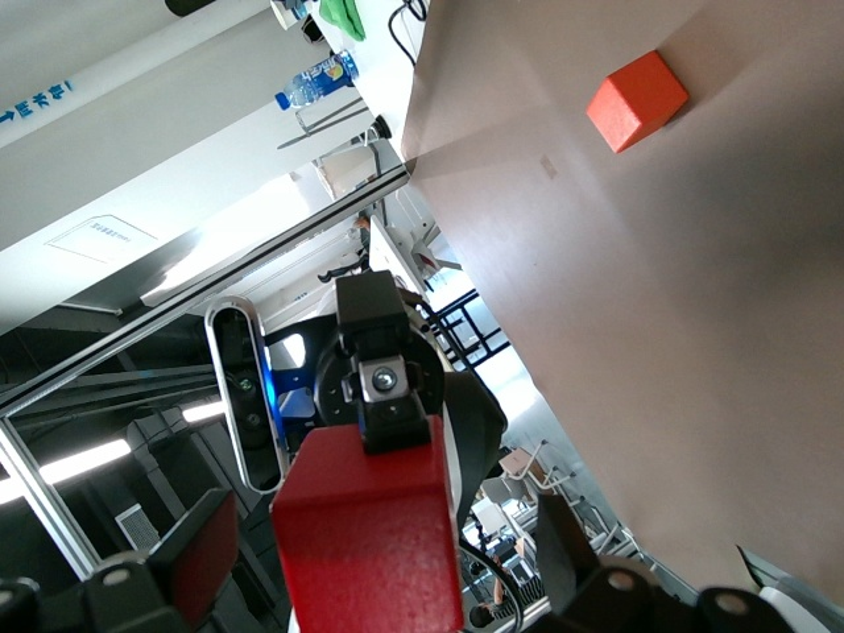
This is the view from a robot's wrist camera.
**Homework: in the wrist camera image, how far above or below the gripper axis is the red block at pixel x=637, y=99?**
202 millimetres up

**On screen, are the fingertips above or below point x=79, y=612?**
above

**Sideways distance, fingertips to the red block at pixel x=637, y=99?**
178 millimetres to the right

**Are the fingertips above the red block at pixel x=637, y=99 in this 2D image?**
no

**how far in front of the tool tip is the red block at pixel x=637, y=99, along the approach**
254 millimetres

